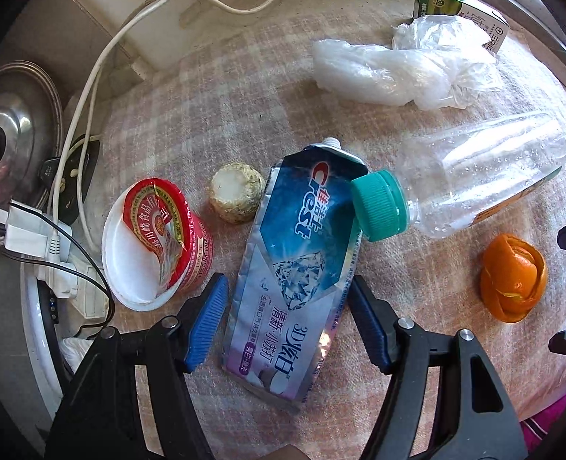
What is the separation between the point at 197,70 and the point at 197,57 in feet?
0.102

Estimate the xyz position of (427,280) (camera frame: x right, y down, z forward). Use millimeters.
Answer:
(108, 38, 143)

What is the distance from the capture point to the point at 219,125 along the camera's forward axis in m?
0.202

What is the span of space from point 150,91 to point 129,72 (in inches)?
2.32

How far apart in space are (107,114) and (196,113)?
19.0 cm

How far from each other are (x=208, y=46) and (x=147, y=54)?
92 millimetres

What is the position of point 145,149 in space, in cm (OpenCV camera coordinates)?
(-16.1, -9.4, 22.0)

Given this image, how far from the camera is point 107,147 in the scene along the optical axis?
23.3cm

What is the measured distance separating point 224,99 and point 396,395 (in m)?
0.263

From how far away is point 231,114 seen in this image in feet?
0.658

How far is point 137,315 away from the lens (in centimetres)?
19.1

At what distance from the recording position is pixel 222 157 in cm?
19.5

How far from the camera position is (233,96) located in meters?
0.205

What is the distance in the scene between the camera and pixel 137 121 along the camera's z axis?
22.7 centimetres

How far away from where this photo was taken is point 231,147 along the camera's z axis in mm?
194

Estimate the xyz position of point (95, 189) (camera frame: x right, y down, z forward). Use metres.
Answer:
(-0.262, -0.056, 0.233)

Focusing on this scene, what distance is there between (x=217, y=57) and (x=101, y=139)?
208mm

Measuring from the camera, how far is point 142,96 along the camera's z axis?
0.760ft
